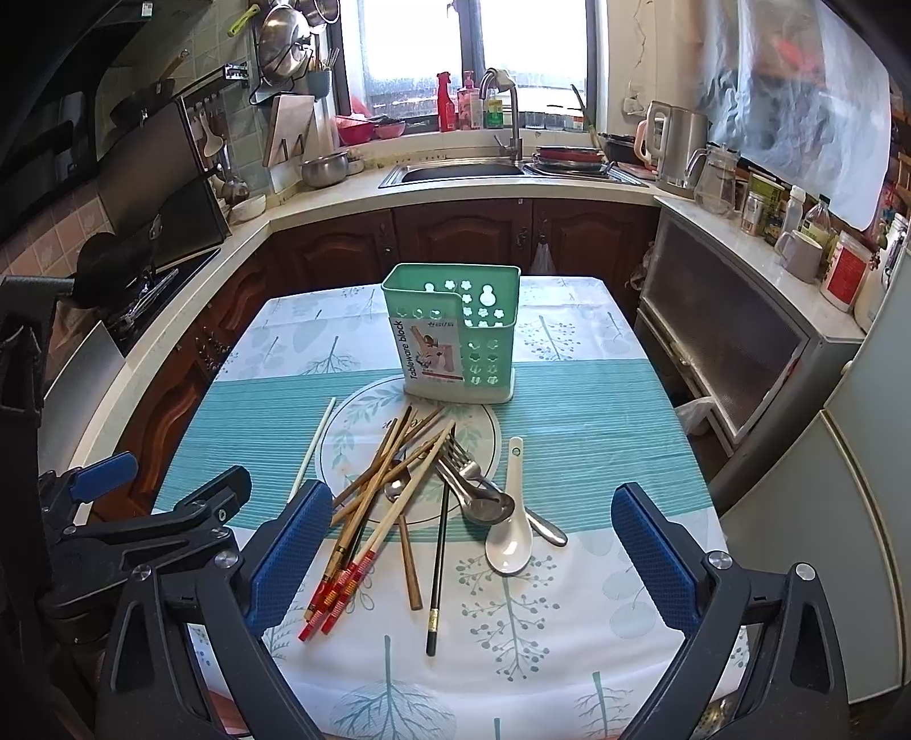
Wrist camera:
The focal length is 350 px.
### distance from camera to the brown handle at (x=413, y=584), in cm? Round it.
Roughly 26 centimeters

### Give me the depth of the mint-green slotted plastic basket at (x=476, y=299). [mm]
Roughly 373 millimeters

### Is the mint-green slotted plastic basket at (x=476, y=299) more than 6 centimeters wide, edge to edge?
Yes

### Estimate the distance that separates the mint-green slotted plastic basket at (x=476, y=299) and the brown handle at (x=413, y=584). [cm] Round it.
Roughly 29 centimeters

